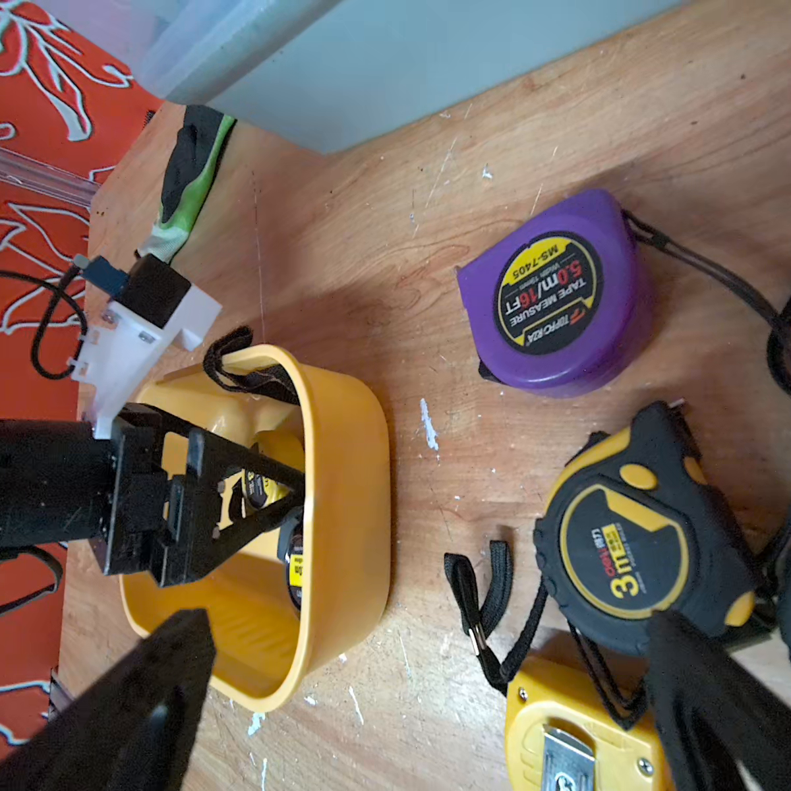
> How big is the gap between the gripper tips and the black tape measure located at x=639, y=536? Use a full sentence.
Measured from the fingertips, the black tape measure located at x=639, y=536 is 7.7 centimeters away.
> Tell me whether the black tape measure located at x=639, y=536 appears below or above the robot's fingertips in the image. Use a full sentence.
The black tape measure located at x=639, y=536 appears above the robot's fingertips in the image.
